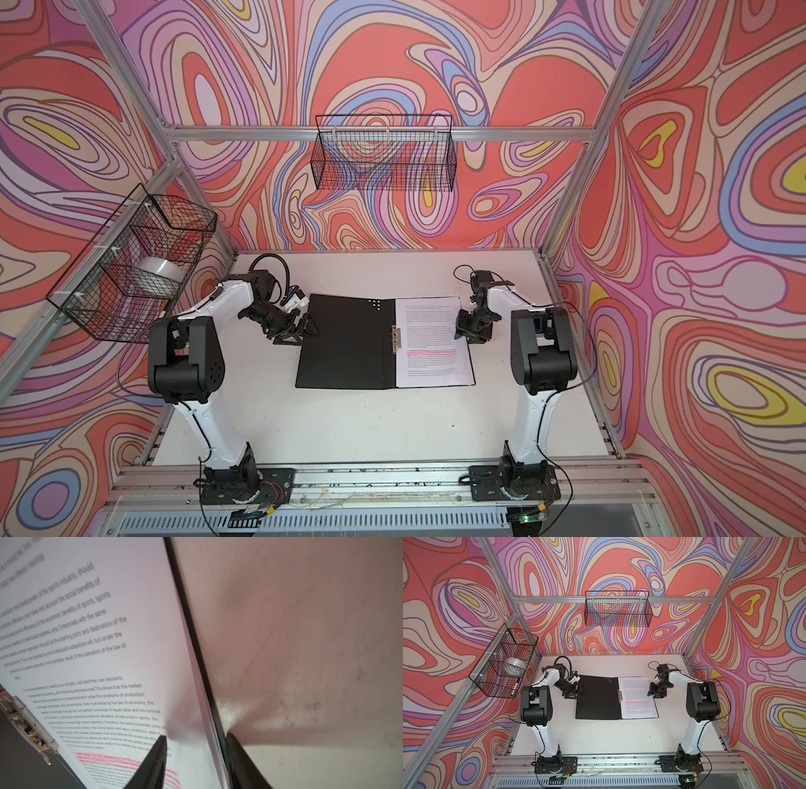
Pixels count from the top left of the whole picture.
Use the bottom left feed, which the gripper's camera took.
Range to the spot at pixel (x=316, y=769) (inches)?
approximately 3.3 in
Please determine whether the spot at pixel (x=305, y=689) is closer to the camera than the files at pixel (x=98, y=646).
yes
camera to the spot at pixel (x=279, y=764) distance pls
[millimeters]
approximately 91 mm
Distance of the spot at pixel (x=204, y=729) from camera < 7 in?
yes
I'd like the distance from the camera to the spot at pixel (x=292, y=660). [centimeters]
approximately 6.3 cm
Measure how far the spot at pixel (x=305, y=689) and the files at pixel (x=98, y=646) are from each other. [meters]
approximately 0.115 m
